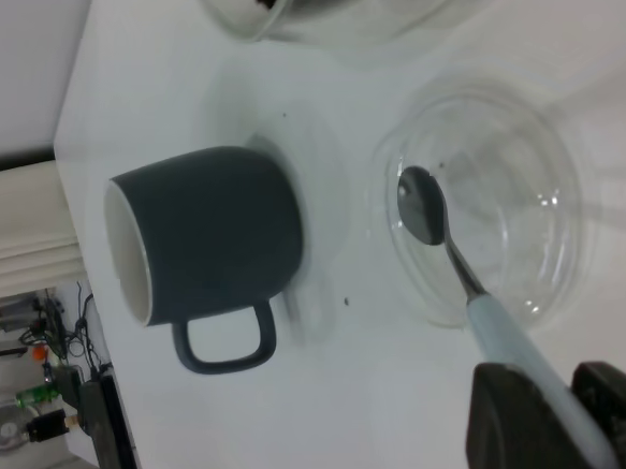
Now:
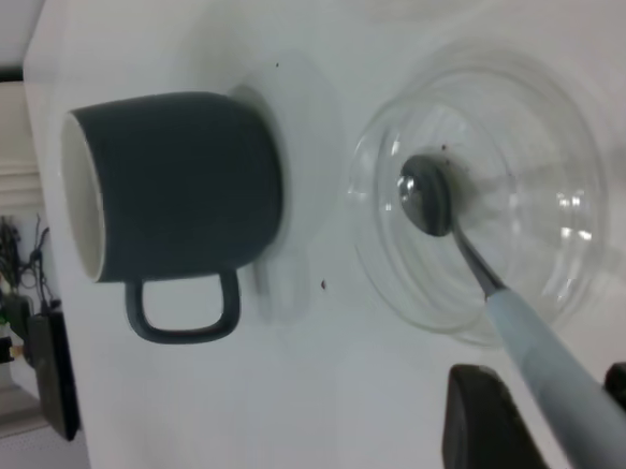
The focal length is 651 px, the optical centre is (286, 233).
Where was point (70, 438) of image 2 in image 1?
out of view
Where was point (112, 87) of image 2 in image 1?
[138, 154]
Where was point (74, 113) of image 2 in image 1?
[114, 180]
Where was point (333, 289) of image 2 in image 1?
[356, 303]
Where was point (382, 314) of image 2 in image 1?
[401, 318]
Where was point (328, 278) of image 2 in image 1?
[350, 295]
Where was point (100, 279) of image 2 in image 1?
[149, 323]
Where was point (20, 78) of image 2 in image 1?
[53, 158]
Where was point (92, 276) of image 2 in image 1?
[142, 320]
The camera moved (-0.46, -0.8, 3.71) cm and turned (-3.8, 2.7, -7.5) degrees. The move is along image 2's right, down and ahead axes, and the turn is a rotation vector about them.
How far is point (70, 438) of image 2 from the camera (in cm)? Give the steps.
In image 1: out of view, so can't triangulate
Estimated depth ≈ 128.9 cm
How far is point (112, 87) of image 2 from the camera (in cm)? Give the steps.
In image 1: (138, 154)
Lens distortion: small
With the camera's turn undone = (138, 154) rotated by (3.8, -2.7, 7.5) degrees = (118, 87)
Parallax in x = 118 − 112 = 6 px, too small to triangulate
Estimated depth ≈ 52.5 cm
